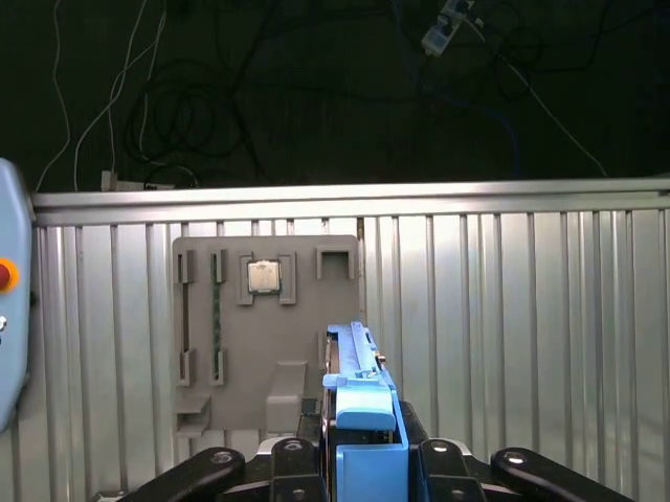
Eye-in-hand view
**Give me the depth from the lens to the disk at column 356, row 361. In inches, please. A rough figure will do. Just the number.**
7

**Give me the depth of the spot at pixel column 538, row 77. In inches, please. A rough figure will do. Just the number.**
51

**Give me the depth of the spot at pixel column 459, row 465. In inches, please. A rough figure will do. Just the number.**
4

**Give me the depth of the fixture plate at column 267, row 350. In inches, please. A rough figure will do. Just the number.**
18

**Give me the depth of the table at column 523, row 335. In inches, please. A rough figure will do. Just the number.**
19

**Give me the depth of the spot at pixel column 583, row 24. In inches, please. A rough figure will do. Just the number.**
51

